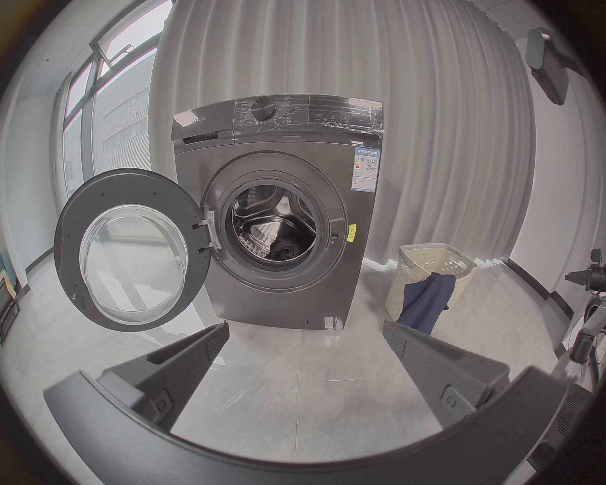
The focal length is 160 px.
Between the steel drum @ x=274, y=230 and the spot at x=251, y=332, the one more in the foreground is the spot at x=251, y=332.
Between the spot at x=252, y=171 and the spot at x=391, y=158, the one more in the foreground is the spot at x=252, y=171.
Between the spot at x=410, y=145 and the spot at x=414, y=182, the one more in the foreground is the spot at x=410, y=145.
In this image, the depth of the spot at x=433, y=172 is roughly 81.2 centimetres.
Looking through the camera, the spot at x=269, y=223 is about 77.9 centimetres away.
